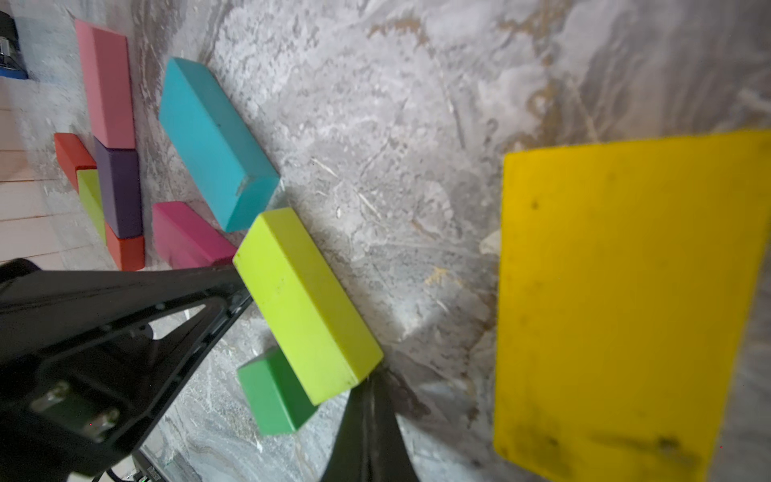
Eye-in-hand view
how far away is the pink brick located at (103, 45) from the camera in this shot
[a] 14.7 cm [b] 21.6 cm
a
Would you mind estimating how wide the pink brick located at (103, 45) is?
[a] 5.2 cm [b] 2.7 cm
b
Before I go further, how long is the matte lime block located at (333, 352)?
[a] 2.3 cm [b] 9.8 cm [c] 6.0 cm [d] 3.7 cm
c
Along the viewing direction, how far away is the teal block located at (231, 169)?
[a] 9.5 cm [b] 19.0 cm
a
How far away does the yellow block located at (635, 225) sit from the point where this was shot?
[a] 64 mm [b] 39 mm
b
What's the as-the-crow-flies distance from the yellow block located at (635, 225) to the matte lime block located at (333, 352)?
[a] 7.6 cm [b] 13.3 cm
a
